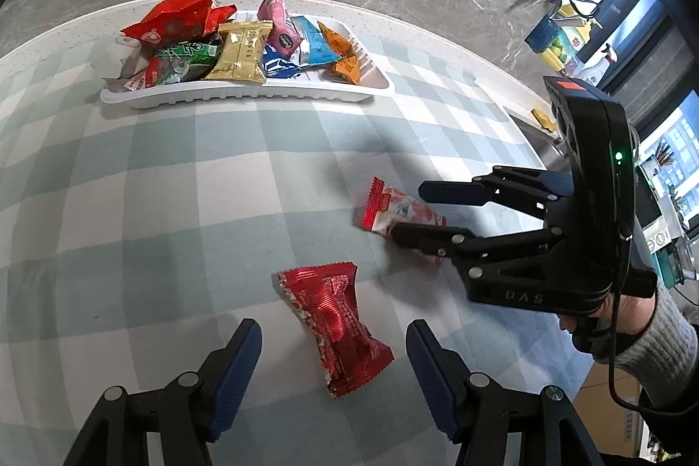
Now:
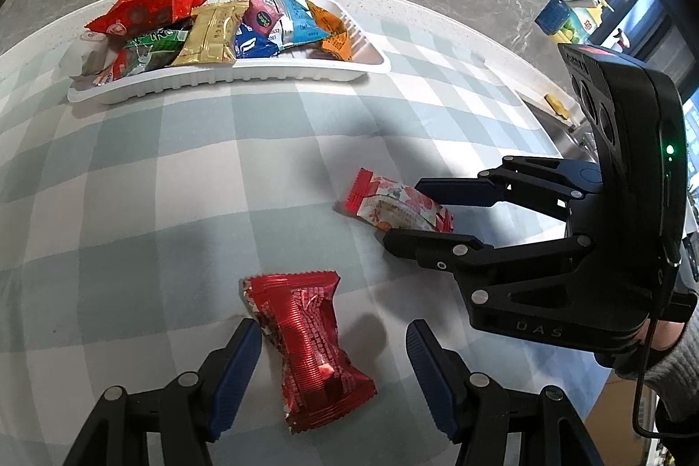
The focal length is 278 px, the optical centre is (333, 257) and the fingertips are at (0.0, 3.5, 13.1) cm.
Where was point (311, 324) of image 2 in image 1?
[341, 306]
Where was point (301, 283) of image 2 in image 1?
[327, 273]
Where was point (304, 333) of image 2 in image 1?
[337, 313]
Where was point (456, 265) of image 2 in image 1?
[454, 251]
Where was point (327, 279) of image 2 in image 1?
[347, 268]
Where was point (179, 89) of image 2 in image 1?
[209, 101]
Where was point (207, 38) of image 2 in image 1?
[239, 57]
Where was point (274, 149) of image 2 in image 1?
[300, 161]
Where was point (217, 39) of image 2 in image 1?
[248, 59]
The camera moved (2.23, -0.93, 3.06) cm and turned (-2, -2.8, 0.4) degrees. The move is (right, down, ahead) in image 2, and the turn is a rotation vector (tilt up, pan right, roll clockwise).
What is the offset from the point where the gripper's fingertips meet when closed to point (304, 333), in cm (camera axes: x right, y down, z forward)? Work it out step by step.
Match in image 1: (337, 313)
Lens distortion: small
Corrected for the turn = (337, 313) rotated by (2, 2.8, -0.4) degrees = (351, 303)
Shift in x = 351 - 304 = 47 px
Pixels from centre = 351 - 333 = 18 px
Depth = (focal length · move right - pixels from centre · move ahead) / shift = (278 · 2.23 - 18 · 3.06) / 47 = (619.94 - 55.08) / 47 = 564.86 / 47 = 12.0 cm
Right of the camera = (x - centre x) · depth / focal length = (304 - 333) · 12.0 / 278 = -1.3 cm
Down from the camera = (y - centre y) · depth / focal length = (333 - 257) · 12.0 / 278 = 3.3 cm
Offset = (right, down, depth) - fingertips = (-1.3, 3.3, 12.0) - (0.0, 3.5, 13.1) = (-1.3, -0.2, -1.1) cm
Would closing now pinch that exact spot? yes
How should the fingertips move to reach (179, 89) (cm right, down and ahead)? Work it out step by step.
Match in image 1: (209, 101)
Lens distortion: too large to triangulate
Estimated depth ≈ 16.5 cm
Right of the camera ≈ -12.1 cm
Down from the camera ≈ -13.2 cm
Offset = (right, down, depth) - fingertips = (-12.1, -13.2, 16.5) - (0.0, 3.5, 13.1) = (-12.1, -16.7, 3.4) cm
Would closing now pinch that exact spot? no
